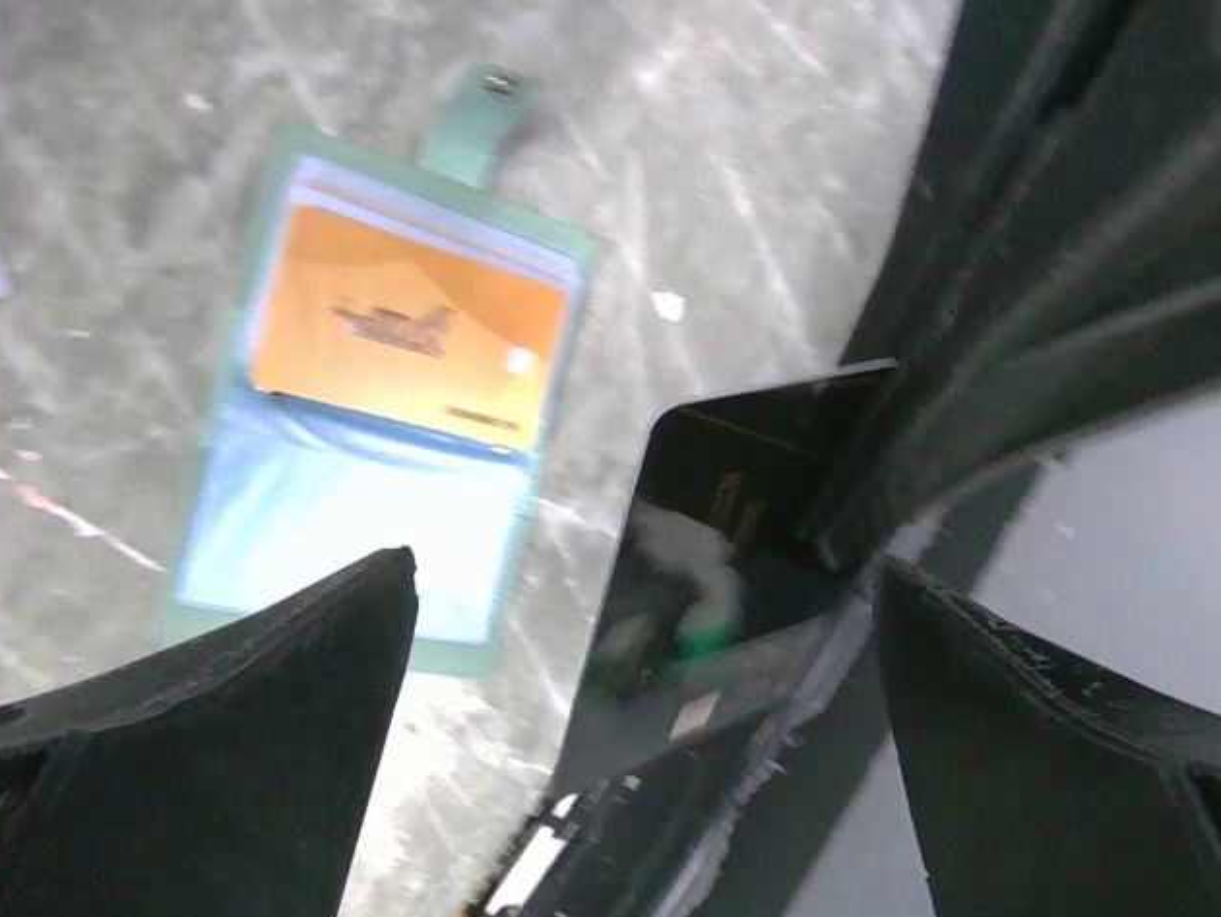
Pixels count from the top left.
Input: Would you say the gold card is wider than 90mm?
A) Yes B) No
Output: B)
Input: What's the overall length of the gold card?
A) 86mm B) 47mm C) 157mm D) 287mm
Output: A)
